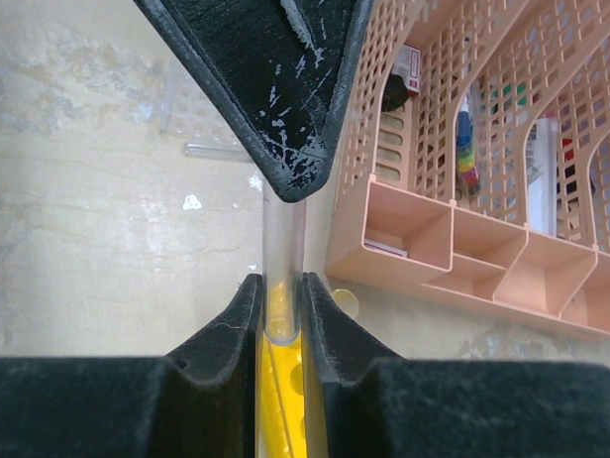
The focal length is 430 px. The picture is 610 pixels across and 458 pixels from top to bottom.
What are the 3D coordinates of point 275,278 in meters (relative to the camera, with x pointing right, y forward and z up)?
(-0.009, 0.129, -0.015)

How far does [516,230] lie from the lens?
0.405 metres

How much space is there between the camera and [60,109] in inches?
15.85

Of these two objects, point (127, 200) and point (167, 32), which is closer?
point (167, 32)

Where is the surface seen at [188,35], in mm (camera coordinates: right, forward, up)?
(-24, 86, 39)

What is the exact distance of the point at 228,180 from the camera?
1.408ft

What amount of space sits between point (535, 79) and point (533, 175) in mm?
104

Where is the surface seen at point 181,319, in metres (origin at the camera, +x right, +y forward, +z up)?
(-0.109, 0.371, -0.079)

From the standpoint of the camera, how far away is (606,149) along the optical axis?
1.749 feet

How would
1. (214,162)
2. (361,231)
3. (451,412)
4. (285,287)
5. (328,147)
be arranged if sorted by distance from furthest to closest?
(214,162) > (361,231) > (285,287) > (328,147) > (451,412)

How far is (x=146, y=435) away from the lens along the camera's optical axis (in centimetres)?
3.3

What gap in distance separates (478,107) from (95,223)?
0.425m

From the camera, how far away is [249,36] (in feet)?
0.294

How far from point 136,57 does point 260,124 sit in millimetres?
417

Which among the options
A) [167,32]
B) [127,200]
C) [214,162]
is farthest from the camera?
[214,162]

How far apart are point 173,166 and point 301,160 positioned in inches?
13.47

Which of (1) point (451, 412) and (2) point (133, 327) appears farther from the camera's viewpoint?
(2) point (133, 327)

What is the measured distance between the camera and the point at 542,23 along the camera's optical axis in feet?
1.530

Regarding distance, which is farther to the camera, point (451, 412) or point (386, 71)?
point (386, 71)

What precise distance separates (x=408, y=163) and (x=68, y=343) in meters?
0.386

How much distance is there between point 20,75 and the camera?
40.2cm

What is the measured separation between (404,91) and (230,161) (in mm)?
212

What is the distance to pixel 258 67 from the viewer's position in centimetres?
9.3
